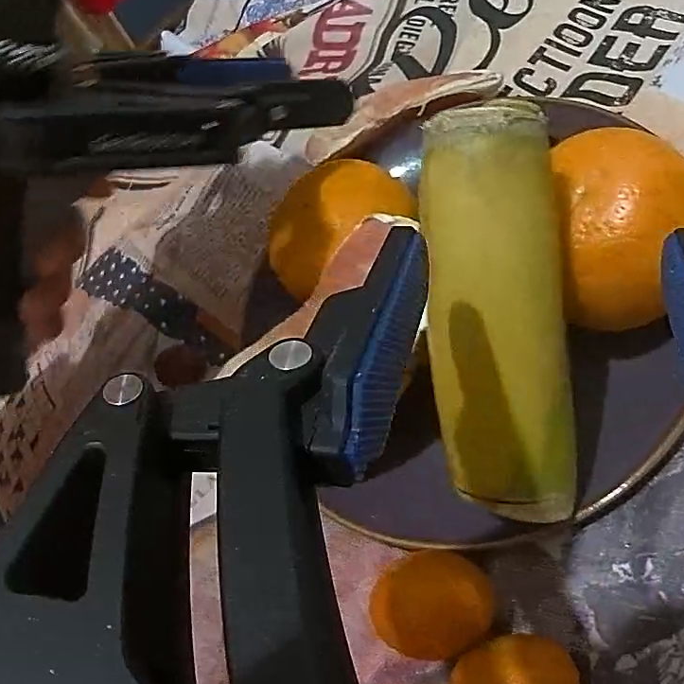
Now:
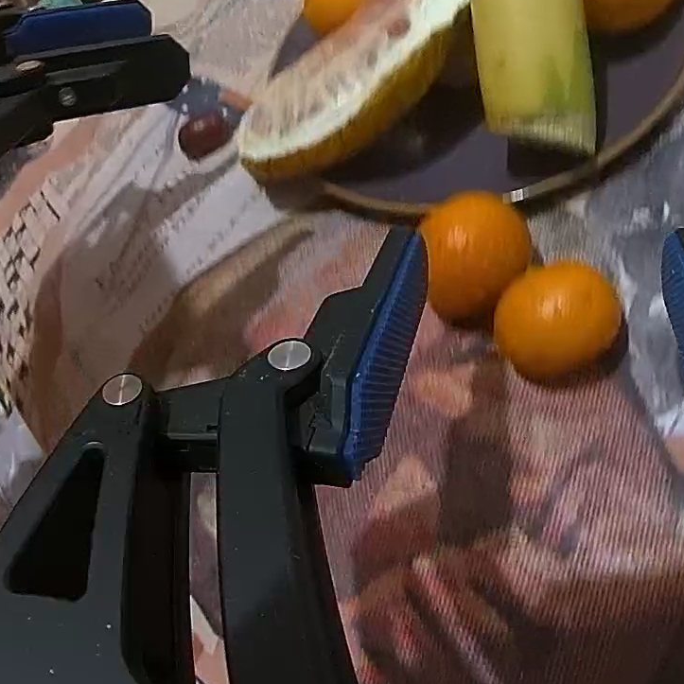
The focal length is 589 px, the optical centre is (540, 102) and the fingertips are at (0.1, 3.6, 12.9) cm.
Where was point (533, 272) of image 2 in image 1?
[495, 644]
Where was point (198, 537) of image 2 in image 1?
out of view
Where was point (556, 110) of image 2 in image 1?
[524, 495]
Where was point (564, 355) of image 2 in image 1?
out of view
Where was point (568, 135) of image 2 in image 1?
[538, 516]
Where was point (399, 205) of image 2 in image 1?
[373, 533]
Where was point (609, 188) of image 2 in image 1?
[591, 532]
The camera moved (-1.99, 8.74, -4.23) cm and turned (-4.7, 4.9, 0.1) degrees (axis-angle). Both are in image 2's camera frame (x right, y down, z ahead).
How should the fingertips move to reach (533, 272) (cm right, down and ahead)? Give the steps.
In image 1: (495, 644)
Lens distortion: too large to triangulate
Depth ≈ 15.2 cm
Right of the camera = (x − centre x) × depth / focal length = (533 − 540) × 15.2 / 589 = -0.2 cm
Down from the camera = (y − centre y) × depth / focal length = (272 − 102) × 15.2 / 589 = 4.4 cm
Offset = (right, down, depth) − fingertips = (-0.2, 4.4, 15.2) − (0.1, 3.6, 12.9) = (-0.3, 0.8, 2.3) cm
Between the fingers? no
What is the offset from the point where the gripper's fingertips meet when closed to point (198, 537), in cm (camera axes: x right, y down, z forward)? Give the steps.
In image 1: out of view, so can't triangulate
Depth ≈ 12.1 cm
Right of the camera ≈ -10.7 cm
Down from the camera ≈ 13.6 cm
Offset = (right, down, depth) − fingertips = (-10.7, 13.6, 12.1) − (0.1, 3.6, 12.9) = (-10.8, 10.0, -0.8) cm
Between the fingers? no
